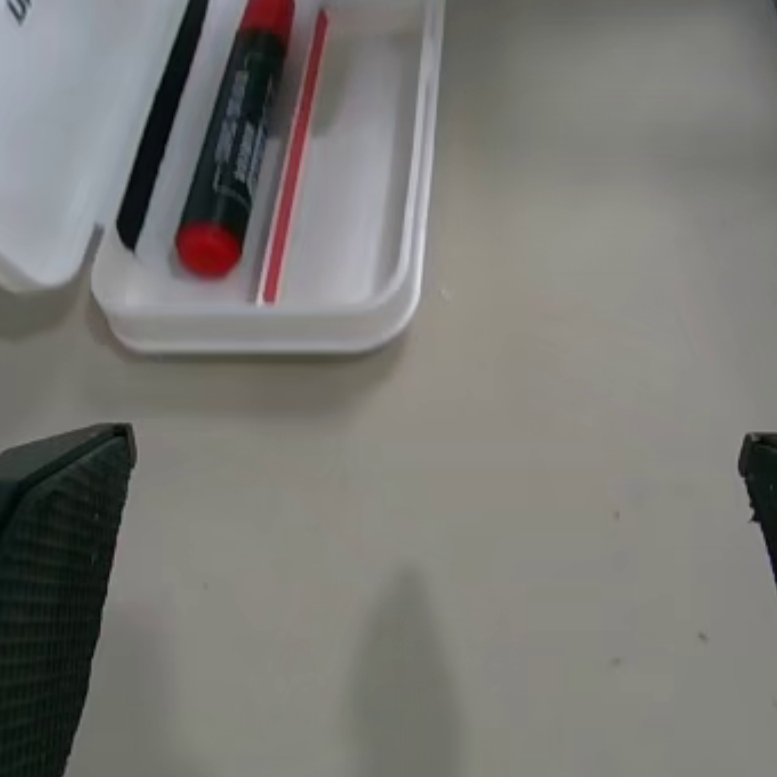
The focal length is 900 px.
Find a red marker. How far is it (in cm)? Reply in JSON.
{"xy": [234, 126], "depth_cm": 25.6}
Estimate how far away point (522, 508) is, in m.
0.203
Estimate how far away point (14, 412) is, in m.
0.237
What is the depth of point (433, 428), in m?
0.217
